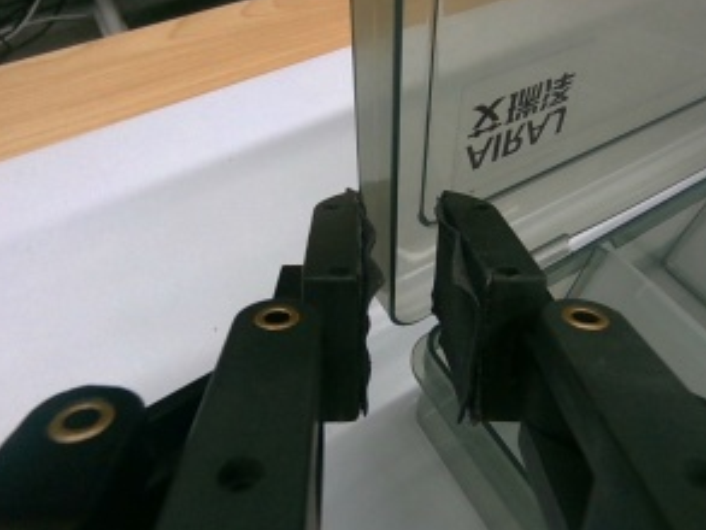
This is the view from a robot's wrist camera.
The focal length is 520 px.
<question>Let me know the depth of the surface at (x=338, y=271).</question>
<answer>78 mm</answer>
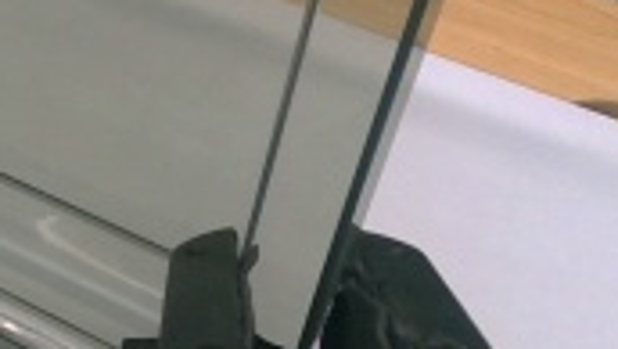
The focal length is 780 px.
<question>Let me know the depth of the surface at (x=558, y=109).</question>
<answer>225 mm</answer>
